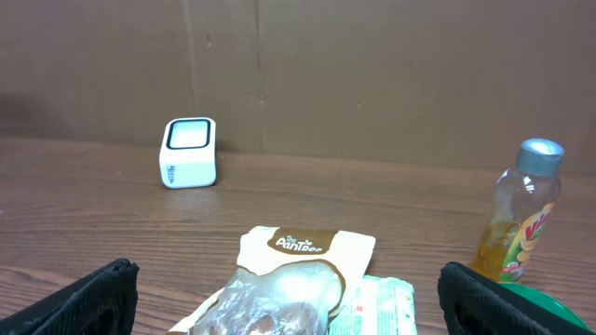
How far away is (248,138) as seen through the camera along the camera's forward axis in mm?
646

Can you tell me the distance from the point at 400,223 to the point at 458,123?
0.26m

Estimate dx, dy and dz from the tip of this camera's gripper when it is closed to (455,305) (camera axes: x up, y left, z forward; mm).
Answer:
(-6, -47, -7)

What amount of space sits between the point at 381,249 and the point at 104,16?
26.29 inches

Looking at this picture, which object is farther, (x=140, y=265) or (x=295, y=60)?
(x=295, y=60)

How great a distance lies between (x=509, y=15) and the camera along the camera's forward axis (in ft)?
1.55

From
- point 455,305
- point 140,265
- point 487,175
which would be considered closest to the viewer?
point 455,305

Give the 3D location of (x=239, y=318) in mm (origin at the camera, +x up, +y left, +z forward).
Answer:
(-121, 44, 237)

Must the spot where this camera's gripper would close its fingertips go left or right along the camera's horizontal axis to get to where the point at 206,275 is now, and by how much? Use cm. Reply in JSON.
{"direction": "left", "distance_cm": 9.9}

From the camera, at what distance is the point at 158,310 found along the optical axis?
295mm

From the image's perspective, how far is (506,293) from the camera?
0.07 meters

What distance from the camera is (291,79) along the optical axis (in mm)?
578

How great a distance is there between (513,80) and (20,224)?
0.80 metres

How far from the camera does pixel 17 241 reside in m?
0.39

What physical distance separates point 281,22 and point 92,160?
47.0 centimetres

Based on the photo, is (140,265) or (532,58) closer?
(140,265)

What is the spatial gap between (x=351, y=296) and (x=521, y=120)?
1.576ft

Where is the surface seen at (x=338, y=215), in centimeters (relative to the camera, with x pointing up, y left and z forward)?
(-7.2, -6.3, 44.3)

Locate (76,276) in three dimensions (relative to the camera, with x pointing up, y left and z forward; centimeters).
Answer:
(-12.4, 24.4, 33.3)

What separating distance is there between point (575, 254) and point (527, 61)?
1.024ft

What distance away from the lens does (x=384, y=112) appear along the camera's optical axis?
1.875 feet

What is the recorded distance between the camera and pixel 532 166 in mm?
260

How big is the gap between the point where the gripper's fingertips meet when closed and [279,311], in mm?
171

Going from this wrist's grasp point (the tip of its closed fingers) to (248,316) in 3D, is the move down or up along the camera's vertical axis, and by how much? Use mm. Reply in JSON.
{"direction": "down", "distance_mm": 85}

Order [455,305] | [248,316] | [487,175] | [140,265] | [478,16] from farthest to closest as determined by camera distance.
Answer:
[487,175]
[478,16]
[140,265]
[248,316]
[455,305]

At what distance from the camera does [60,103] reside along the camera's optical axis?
70.1 centimetres

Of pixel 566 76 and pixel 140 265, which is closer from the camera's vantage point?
pixel 140 265
